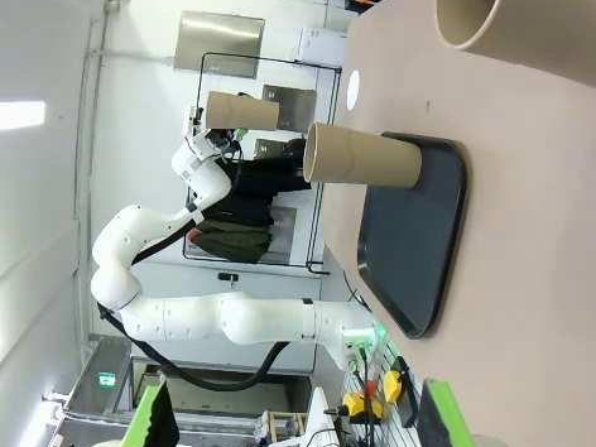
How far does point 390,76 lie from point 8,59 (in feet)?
8.614

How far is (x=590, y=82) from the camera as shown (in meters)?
0.245

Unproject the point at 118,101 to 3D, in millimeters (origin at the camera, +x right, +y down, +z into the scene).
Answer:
(-1705, -1192, 4059)

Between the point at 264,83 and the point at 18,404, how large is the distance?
137.11 inches

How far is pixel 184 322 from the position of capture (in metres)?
1.066

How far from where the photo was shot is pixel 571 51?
0.214m

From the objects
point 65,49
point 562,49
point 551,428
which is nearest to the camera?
point 562,49

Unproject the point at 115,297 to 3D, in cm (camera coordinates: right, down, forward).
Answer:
(-44.0, 17.3, 103.3)

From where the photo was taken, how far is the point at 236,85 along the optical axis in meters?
4.169

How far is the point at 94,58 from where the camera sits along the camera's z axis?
3.761 m

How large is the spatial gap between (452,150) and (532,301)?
0.723ft

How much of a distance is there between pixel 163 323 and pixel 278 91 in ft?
11.513

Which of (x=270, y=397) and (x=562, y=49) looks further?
(x=270, y=397)

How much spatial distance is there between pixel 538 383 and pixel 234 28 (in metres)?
4.281

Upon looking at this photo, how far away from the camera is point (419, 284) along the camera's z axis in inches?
23.96

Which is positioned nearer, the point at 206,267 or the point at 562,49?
the point at 562,49

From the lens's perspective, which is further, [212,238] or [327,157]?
[212,238]

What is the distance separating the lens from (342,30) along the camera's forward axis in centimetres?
415.7

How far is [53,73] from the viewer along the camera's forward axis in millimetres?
3055

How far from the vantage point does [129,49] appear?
3974 mm

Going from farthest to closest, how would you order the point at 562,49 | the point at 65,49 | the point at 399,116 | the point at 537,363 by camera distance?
the point at 65,49
the point at 399,116
the point at 537,363
the point at 562,49

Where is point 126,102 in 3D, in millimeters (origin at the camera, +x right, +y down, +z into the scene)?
(-1616, -1174, 4071)

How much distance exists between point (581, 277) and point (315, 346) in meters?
4.558
